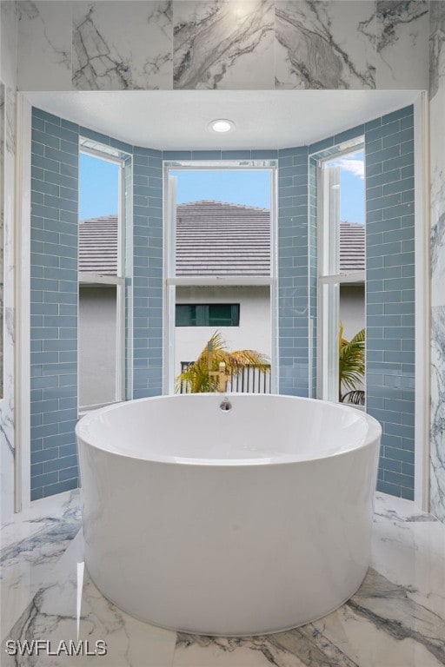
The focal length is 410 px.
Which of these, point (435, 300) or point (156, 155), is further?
point (156, 155)

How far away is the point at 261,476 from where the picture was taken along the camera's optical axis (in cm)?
139

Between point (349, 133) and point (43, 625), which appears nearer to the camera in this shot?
point (43, 625)

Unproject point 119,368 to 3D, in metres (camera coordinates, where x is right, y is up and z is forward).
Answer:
(-0.81, -0.28, 3.24)

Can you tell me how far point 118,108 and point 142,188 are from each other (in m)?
0.64

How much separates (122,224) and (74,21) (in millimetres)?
1279

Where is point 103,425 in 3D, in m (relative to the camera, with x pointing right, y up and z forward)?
(-0.62, -0.49, 2.17)

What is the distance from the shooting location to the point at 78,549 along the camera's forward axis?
2043 mm

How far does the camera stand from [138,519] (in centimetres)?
147

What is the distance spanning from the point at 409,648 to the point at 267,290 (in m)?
2.44

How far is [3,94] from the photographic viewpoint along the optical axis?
7.71 feet

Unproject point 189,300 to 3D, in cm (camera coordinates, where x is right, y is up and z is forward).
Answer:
(-27, 27, 337)

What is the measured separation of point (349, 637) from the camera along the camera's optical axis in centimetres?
145

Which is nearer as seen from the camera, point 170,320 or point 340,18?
point 340,18

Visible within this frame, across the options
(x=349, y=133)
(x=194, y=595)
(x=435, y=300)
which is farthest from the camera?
(x=349, y=133)

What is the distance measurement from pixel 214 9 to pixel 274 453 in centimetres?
279

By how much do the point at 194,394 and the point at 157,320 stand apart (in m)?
0.73

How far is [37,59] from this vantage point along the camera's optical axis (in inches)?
97.7

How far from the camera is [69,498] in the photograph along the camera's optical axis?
8.79 ft

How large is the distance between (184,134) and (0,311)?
1755 mm

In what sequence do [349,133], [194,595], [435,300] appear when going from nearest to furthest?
[194,595]
[435,300]
[349,133]

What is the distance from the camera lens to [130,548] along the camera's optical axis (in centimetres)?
151

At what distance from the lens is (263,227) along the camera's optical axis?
3.39 meters
